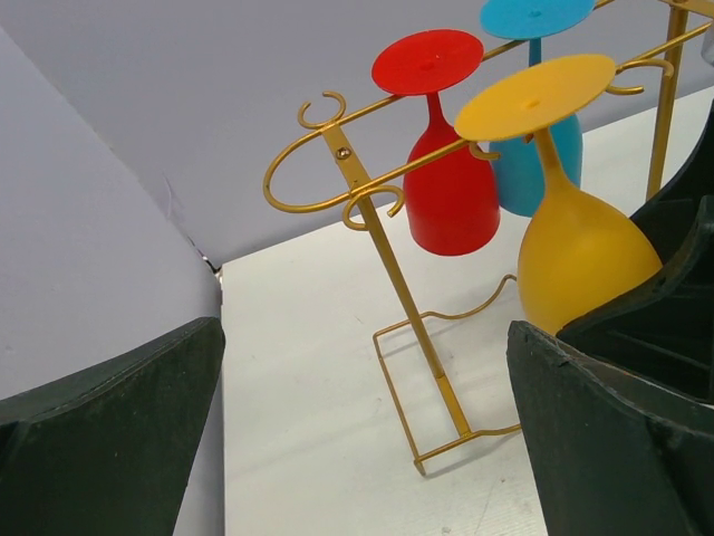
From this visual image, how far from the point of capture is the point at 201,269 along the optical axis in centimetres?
74.1

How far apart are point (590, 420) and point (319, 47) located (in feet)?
1.836

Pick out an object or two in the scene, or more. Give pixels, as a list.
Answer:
- blue glass [533, 169]
- red glass [451, 201]

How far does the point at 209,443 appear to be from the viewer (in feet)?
1.898

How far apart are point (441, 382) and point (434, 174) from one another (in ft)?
0.724

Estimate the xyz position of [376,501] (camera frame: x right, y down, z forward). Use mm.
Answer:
(20, 235, 480)

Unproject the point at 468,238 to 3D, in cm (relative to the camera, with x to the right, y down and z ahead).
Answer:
(9.6, -2.5, 41.1)

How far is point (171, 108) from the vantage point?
1.918 ft

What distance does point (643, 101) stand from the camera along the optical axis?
27.40 inches

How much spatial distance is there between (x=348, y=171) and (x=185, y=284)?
0.466 metres

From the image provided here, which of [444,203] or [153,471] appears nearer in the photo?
[153,471]

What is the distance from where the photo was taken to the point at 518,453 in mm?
466

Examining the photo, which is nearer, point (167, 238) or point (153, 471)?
point (153, 471)

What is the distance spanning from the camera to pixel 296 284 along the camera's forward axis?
27.75 inches

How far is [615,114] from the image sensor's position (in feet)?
2.314

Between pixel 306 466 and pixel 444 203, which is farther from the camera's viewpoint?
pixel 306 466

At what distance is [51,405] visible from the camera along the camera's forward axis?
81 millimetres

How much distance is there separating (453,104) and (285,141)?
23.1 cm
